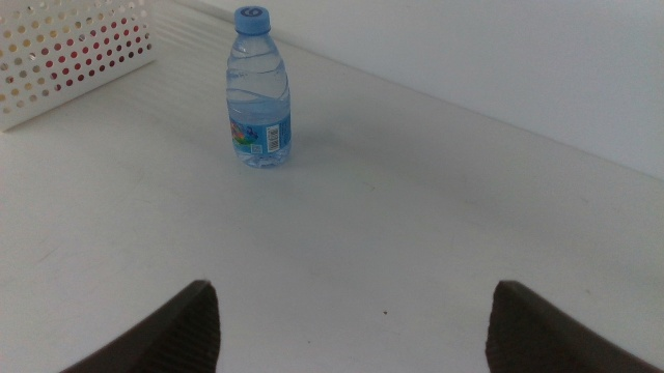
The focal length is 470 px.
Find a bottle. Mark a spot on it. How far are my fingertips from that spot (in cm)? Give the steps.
Where the fingertips would meet: at (357, 310), depth ≈ 11.9 cm
Bottle: at (256, 78), depth ≈ 44.7 cm
Ahead = object depth - fingertip depth = 44.7 - 11.9 = 32.8 cm
Right of the fingertips ≈ -7.8 cm
Down from the fingertips ≈ -13.4 cm
Total distance = sqrt(ahead^2 + right^2 + down^2) = sqrt(32.8^2 + (-7.8)^2 + (-13.4)^2) = 36.3 cm
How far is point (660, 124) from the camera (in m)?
0.523
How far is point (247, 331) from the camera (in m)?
0.382
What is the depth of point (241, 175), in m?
0.518
